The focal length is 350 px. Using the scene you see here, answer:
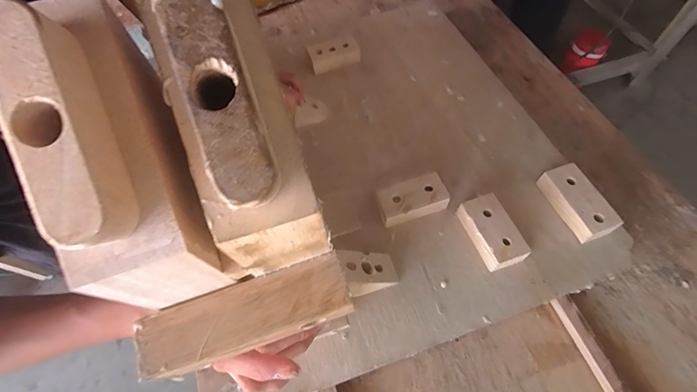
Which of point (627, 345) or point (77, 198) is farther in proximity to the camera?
point (627, 345)

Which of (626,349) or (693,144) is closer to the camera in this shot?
(626,349)

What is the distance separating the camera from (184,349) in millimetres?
117

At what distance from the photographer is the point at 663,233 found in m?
0.422

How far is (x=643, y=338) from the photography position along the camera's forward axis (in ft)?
1.197

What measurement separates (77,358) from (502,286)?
1363 millimetres

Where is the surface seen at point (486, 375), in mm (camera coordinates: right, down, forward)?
(138, 179, 352)

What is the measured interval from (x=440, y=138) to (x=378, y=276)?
213mm

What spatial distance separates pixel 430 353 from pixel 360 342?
80 mm

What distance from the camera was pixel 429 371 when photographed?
355 millimetres

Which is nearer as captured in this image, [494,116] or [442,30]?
[494,116]

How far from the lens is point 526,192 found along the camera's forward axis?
16.45 inches

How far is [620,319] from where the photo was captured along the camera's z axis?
1.232ft

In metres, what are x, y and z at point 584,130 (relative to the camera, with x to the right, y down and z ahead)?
(0.341, -0.094, 0.509)

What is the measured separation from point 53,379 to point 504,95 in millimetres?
1490

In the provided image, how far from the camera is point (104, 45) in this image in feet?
0.288

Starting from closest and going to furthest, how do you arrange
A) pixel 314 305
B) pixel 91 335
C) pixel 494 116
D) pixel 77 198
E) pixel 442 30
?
pixel 77 198
pixel 314 305
pixel 91 335
pixel 494 116
pixel 442 30

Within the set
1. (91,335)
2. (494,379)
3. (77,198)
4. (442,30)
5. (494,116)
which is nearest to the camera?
(77,198)

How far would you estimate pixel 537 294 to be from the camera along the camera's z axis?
1.163ft

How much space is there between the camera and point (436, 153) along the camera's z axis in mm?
452

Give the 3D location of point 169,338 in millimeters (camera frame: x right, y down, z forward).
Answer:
(-60, 48, 118)

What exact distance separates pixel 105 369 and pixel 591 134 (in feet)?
4.654
